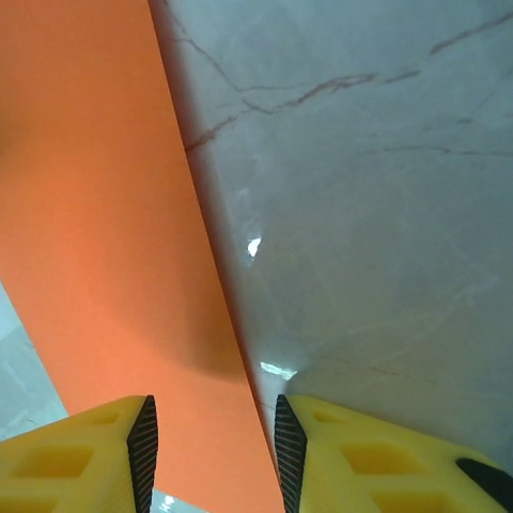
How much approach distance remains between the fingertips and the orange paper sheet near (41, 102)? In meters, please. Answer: Approximately 0.033m.
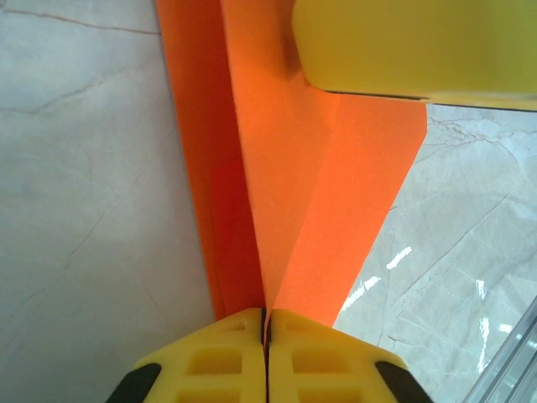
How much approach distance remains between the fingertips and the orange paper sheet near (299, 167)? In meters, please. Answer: Approximately 0.023m.
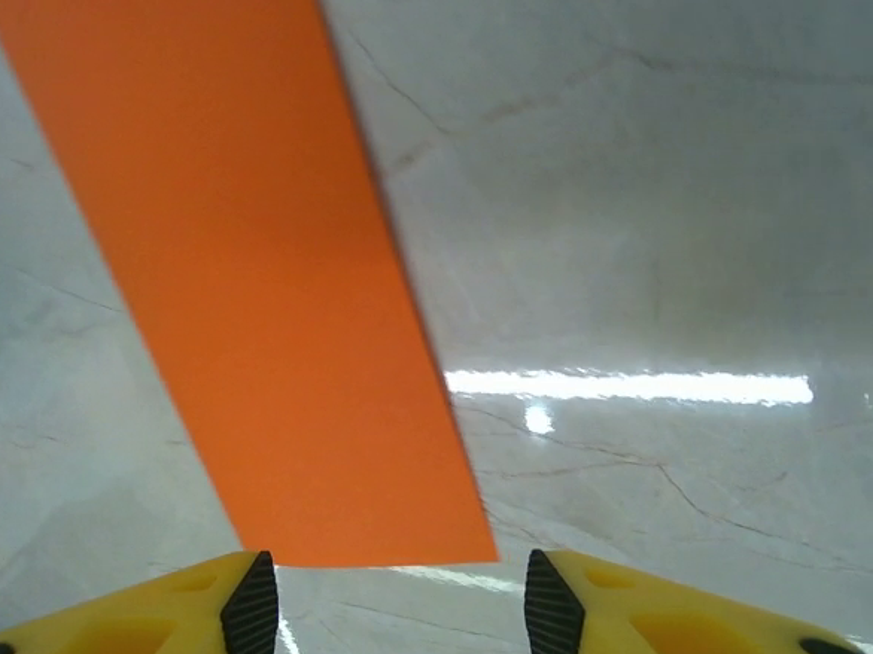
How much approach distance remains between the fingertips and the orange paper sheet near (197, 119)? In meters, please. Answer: Approximately 0.089m.
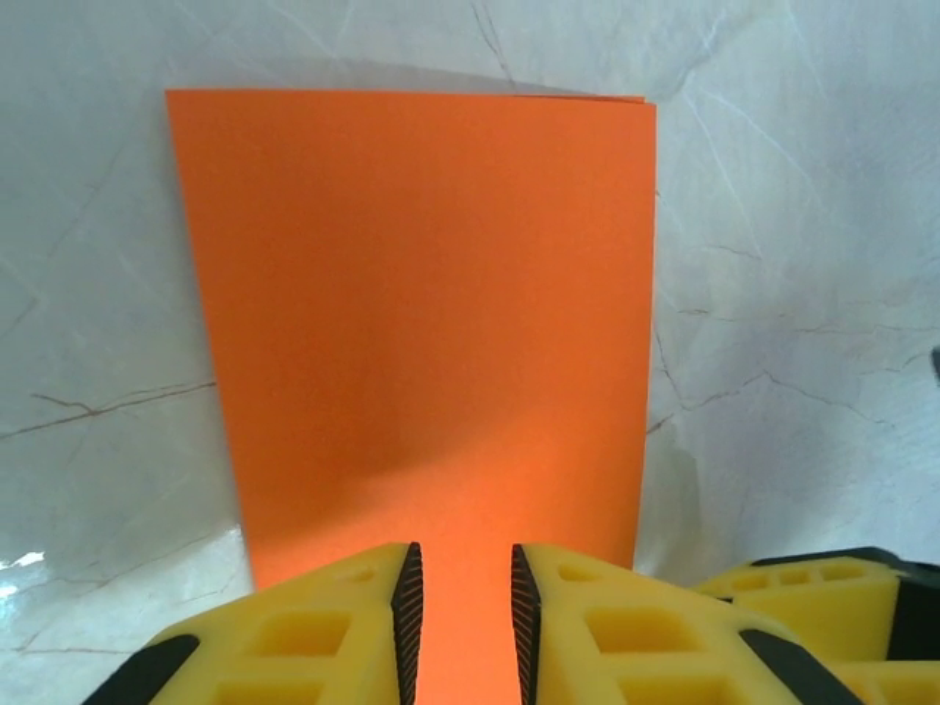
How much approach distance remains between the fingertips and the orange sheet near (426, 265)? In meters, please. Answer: Approximately 0.033m.
